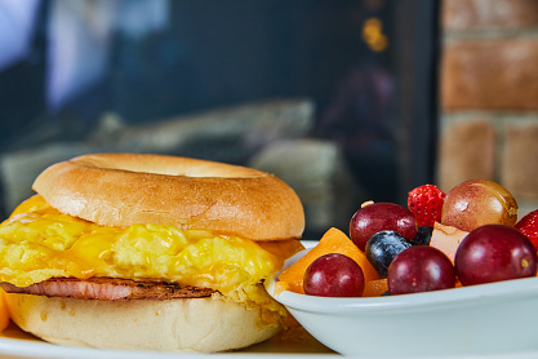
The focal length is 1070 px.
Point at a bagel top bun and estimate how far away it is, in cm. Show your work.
Location: (174, 195)
Endpoints: (38, 180), (301, 208)
Apparent size = sqrt((301 - 38)^2 + (208 - 180)^2) = 264 px
Actual size: about 10.6 cm
Distance = focal length * actual size / apparent size = 1070 * 10.6 / 264 = 43.0 cm
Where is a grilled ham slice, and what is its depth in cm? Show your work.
Location: (109, 288)
Endpoints: (3, 286), (214, 291)
Apparent size = sqrt((214 - 3)^2 + (291 - 286)^2) = 211 px
Actual size: about 7.9 cm
Distance = focal length * actual size / apparent size = 1070 * 7.9 / 211 = 40.1 cm
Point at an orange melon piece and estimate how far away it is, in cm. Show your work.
Location: (323, 249)
Endpoints: (280, 273), (361, 251)
Apparent size = sqrt((361 - 280)^2 + (273 - 251)^2) = 84 px
Actual size: about 3.2 cm
Distance = focal length * actual size / apparent size = 1070 * 3.2 / 84 = 40.8 cm
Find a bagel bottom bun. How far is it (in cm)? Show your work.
Location: (139, 322)
Endpoints: (10, 314), (279, 329)
Apparent size = sqrt((279 - 10)^2 + (329 - 314)^2) = 269 px
Actual size: about 10.3 cm
Distance = focal length * actual size / apparent size = 1070 * 10.3 / 269 = 41.0 cm
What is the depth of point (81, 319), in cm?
41.1
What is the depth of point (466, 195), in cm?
38.7
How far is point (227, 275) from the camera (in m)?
0.404
